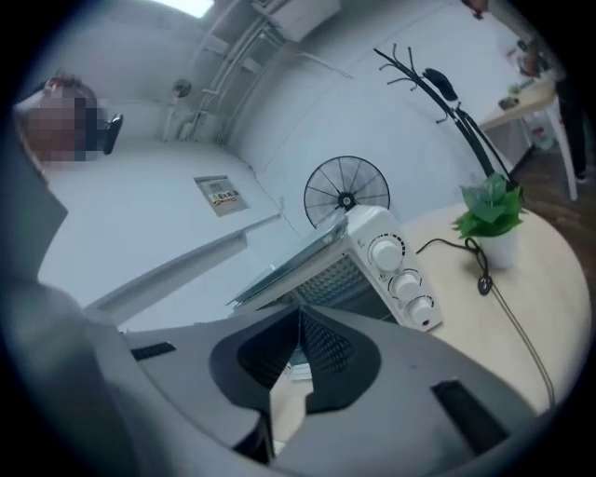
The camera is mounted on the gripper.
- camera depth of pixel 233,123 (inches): 69
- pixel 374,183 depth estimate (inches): 42
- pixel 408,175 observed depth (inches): 46
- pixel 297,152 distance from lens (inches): 63
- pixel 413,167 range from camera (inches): 44
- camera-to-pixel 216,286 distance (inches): 41
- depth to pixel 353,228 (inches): 7
